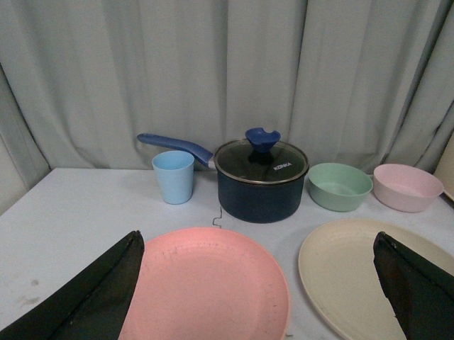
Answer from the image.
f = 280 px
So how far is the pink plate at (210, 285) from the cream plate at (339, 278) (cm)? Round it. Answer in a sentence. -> The direct distance between the pink plate at (210, 285) and the cream plate at (339, 278) works out to 18 cm.
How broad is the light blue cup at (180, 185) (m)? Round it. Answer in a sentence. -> The width of the light blue cup at (180, 185) is 0.06 m.
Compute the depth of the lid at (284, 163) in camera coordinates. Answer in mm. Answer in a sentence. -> The lid at (284, 163) is at a depth of 492 mm.
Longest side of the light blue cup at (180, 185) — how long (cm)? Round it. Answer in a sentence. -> The true length of the light blue cup at (180, 185), not its pixel size, is 10 cm.
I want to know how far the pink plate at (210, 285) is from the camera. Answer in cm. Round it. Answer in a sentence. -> The range from the camera to the pink plate at (210, 285) is 38 cm.
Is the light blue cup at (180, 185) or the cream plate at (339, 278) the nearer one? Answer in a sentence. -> Between the light blue cup at (180, 185) and the cream plate at (339, 278), the lens is nearest to the cream plate.
